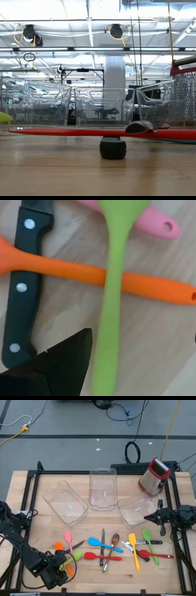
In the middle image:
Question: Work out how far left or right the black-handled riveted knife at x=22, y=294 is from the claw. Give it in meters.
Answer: About 0.075 meters to the left, I think.

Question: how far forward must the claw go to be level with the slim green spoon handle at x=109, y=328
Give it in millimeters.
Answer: Still 8 millimeters.

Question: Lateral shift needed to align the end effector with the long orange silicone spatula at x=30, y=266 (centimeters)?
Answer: For the long orange silicone spatula at x=30, y=266: 6.6 centimeters to the left.

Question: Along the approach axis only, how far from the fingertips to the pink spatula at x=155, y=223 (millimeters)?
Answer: 30 millimeters.

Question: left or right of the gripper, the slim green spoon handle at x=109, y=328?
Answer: Left!

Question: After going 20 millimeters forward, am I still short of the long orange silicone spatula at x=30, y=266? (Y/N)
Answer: N

